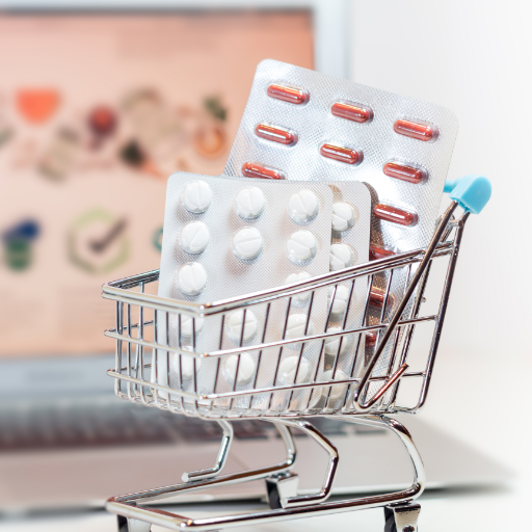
Distance of the shopping cart handle at (470, 192) relative to the laptop keyboard at (7, 430)?
A: 281 mm B: 459 mm
A
ok so the laptop keyboard at (7, 430) and the shopping cart handle at (470, 192), which one is further away from the camera in this shot
A: the shopping cart handle B: the laptop keyboard
B
Work out how far the silver blister pack at (352, 150) is from the camera's viewpoint.
A: 426 mm B: 178 mm C: 276 mm
A
